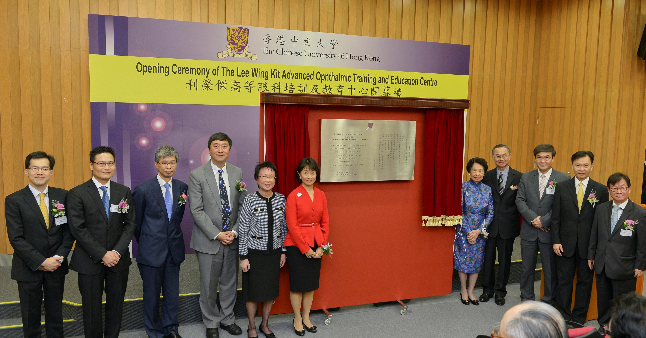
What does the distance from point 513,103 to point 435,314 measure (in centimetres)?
380

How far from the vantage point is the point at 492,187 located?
4070mm

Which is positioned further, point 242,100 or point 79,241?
point 242,100

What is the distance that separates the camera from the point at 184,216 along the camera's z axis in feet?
15.3

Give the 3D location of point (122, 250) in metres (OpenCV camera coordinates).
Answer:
(-1.47, 0.60, 2.85)

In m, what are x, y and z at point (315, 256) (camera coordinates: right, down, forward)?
(-0.07, 0.74, 3.26)

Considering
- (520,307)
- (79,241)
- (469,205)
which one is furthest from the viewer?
(469,205)

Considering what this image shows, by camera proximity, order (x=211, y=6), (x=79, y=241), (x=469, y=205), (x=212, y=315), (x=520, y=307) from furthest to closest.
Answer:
(x=211, y=6), (x=469, y=205), (x=212, y=315), (x=79, y=241), (x=520, y=307)

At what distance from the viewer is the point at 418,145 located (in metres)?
3.84

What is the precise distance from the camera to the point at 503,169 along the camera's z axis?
404 centimetres

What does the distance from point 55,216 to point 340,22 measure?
13.0ft

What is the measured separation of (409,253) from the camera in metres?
3.89

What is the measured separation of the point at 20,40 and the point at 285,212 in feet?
11.5

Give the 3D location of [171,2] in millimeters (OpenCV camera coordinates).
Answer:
(-1762, -1944, 4512)

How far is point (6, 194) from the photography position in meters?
4.23

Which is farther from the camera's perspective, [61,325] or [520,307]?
[61,325]

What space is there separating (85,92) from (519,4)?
242 inches

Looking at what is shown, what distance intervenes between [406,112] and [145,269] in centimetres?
268

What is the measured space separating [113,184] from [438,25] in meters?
4.78

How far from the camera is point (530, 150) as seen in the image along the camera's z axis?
20.2ft

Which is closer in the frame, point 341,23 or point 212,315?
point 212,315

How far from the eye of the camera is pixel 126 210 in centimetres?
289

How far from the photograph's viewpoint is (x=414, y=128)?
147 inches
